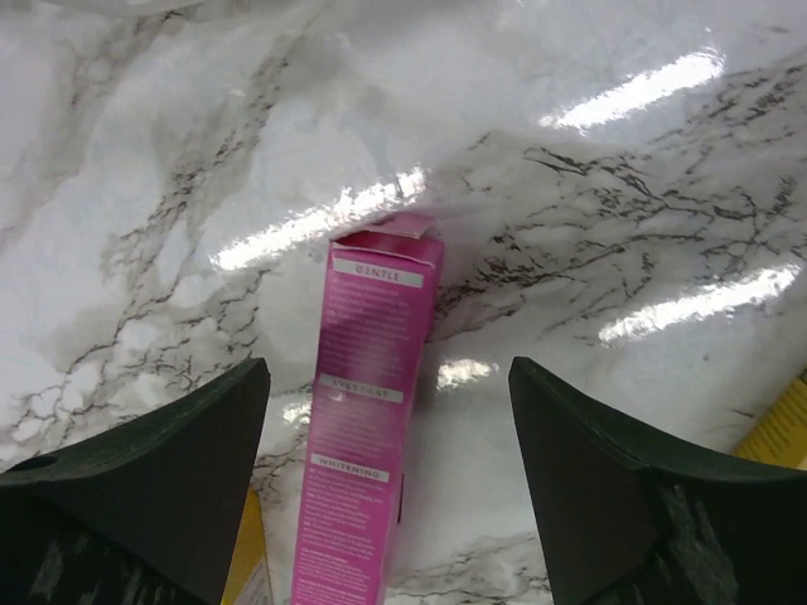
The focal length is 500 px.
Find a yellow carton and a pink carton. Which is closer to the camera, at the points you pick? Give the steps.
Yellow carton: at (247, 579), depth ~ 21.5 cm
Pink carton: at (382, 277), depth ~ 14.4 cm
Depths: 14.4 < 21.5
Closer to the camera: pink carton
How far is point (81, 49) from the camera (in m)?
0.187
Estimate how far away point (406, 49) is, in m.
0.160
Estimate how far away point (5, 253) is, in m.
0.222
